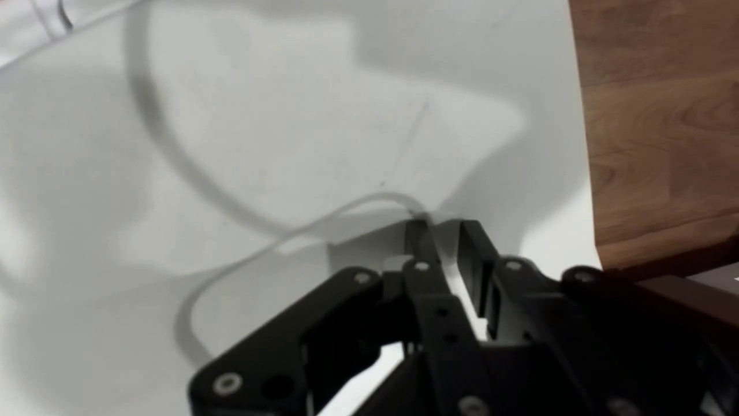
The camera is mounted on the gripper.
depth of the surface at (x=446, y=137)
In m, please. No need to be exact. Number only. 0.15
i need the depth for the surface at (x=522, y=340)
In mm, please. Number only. 106
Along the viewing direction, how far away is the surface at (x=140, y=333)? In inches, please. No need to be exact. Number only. 6
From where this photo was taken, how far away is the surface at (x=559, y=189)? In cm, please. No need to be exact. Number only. 17
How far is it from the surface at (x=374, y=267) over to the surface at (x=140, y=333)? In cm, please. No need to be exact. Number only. 9
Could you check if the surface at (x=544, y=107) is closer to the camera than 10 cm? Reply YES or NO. NO.
